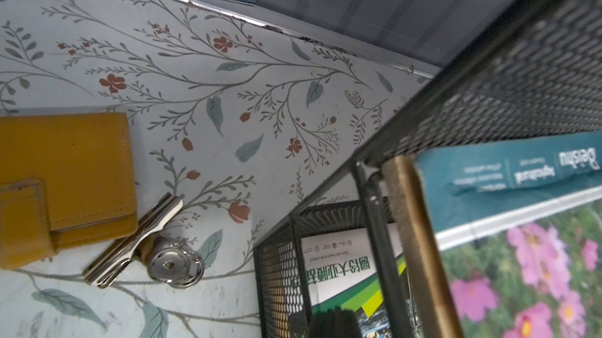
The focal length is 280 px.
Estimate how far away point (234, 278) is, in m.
0.204
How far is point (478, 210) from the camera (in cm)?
8.9
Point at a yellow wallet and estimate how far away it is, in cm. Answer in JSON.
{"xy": [31, 190], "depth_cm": 15.6}
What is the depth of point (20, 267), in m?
0.159
